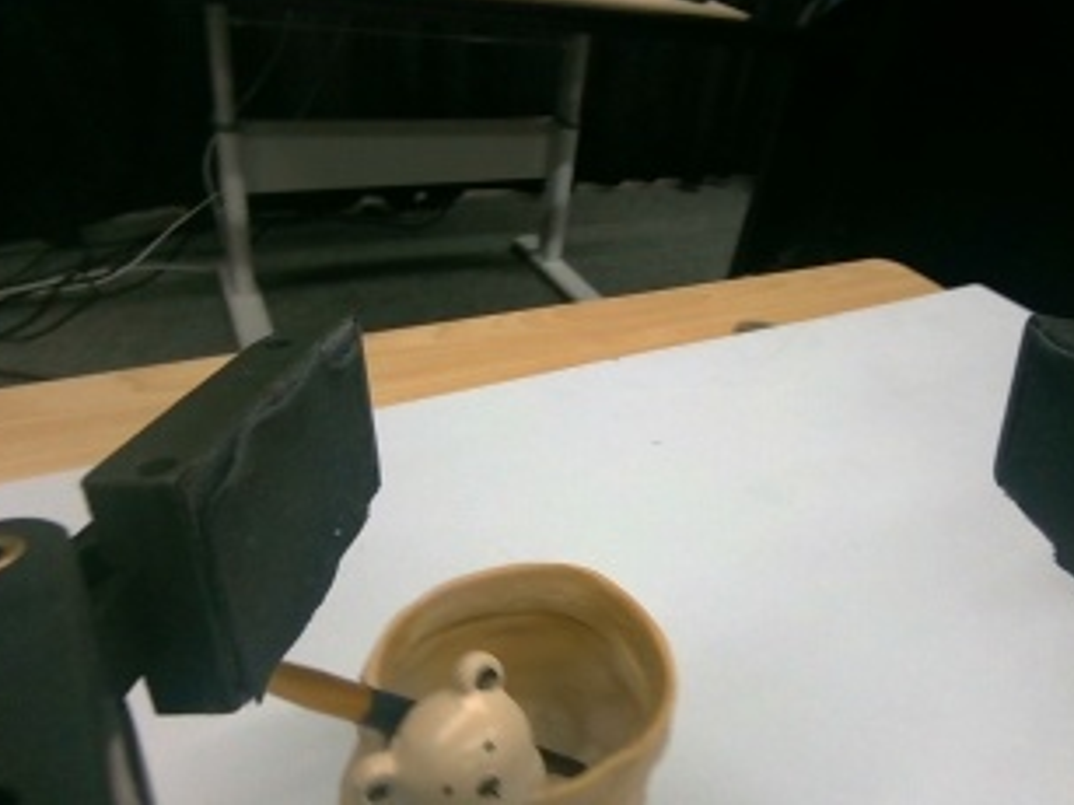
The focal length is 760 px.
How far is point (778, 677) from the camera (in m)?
0.296
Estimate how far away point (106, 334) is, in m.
1.501
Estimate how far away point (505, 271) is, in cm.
205.3
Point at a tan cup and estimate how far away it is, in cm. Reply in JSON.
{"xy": [543, 614], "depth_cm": 22.3}
